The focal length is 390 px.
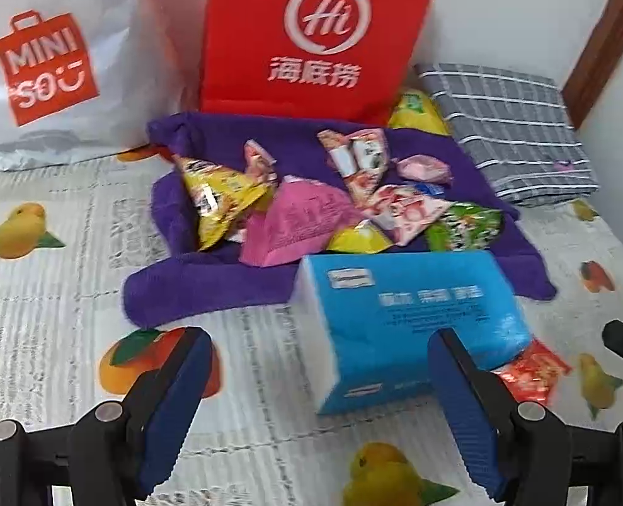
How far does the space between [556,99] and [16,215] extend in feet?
2.689

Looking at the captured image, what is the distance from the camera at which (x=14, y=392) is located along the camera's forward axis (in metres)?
0.185

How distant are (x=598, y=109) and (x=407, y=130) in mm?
498

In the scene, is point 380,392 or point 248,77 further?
point 248,77

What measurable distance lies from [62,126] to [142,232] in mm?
134

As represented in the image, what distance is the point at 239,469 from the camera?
0.655 ft

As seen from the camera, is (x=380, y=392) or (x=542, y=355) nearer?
(x=380, y=392)

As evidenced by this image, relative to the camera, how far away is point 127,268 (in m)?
0.272

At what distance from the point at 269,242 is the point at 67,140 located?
0.773ft

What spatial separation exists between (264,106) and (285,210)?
176 millimetres

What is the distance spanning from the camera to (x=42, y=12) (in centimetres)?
20.7

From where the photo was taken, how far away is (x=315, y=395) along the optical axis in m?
0.233

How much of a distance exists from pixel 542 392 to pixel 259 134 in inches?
14.03

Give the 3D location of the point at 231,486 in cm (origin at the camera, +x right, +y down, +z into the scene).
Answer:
(-4.6, 13.5, 19.2)

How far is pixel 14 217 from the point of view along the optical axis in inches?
10.75

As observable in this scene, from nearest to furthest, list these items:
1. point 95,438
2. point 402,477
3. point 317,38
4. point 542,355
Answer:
point 95,438, point 402,477, point 542,355, point 317,38

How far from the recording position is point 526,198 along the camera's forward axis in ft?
1.466

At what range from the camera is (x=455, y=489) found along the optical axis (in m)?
0.209

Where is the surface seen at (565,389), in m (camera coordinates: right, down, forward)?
(0.227, 0.126, 0.278)

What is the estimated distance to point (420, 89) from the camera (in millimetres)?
500

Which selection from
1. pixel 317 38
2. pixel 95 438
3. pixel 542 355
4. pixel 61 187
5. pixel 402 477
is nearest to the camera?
pixel 95 438

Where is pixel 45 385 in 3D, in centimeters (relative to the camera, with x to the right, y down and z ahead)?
(-17.2, 8.8, 19.7)

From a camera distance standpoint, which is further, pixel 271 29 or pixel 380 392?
pixel 271 29
